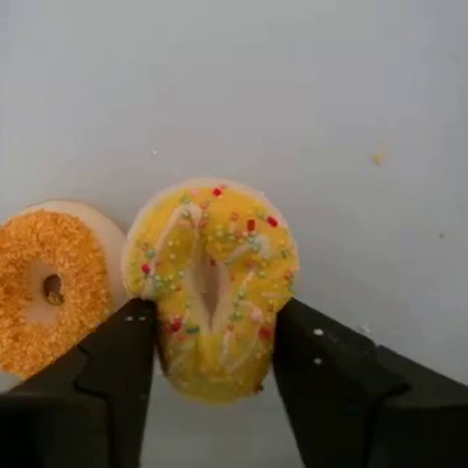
Panning which way, left or right, would carry the orange donut at pixel [42, 289] out of view before it ever reaches the centre? right
From the camera's perspective, if the gripper moves sideways to knock the orange donut at pixel [42, 289] aside, is the gripper side farthest from the orange donut at pixel [42, 289] its right or left? right
